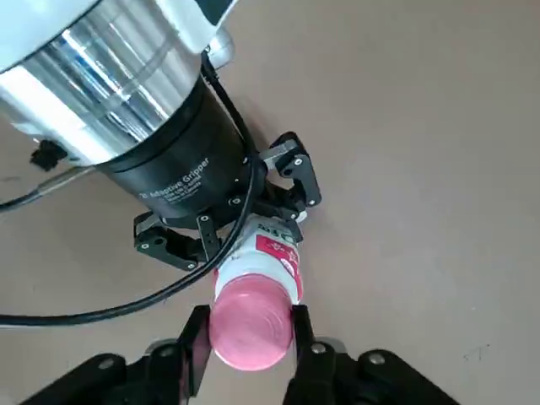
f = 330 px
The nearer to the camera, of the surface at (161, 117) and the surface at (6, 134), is the surface at (161, 117).
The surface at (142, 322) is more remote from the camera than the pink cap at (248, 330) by 21.4 cm.
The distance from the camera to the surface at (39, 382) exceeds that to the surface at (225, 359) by 22.4 cm.
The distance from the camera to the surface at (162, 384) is 8.6 cm.
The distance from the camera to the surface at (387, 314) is 35.9 cm.
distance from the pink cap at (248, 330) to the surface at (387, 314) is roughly 26.2 cm
